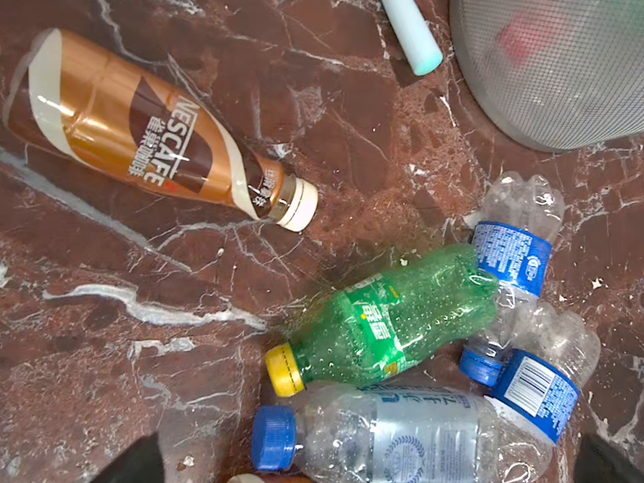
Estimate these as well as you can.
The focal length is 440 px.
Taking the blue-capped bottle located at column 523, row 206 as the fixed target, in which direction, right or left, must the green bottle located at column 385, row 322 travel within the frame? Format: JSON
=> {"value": "right"}
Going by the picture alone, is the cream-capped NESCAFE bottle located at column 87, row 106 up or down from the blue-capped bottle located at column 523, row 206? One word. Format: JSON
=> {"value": "up"}
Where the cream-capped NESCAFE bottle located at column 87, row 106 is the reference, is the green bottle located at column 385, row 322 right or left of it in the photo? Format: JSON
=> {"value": "right"}
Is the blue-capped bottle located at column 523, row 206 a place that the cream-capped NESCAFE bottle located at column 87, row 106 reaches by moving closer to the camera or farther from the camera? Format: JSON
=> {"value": "farther"}
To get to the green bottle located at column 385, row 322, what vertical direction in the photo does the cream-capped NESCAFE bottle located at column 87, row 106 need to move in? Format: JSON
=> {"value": "down"}
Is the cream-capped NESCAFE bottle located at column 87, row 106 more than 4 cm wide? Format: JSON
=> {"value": true}
